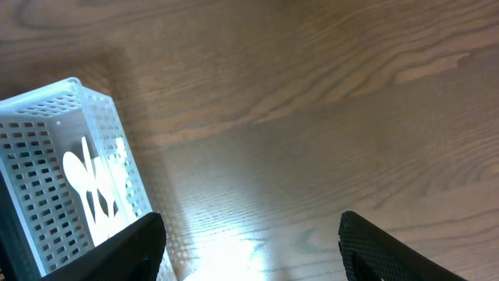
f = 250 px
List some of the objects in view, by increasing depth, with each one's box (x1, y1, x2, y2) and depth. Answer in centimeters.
- white perforated plastic basket: [0, 78, 152, 276], 35.8 cm
- white plastic spoon: [63, 152, 106, 247], 37.1 cm

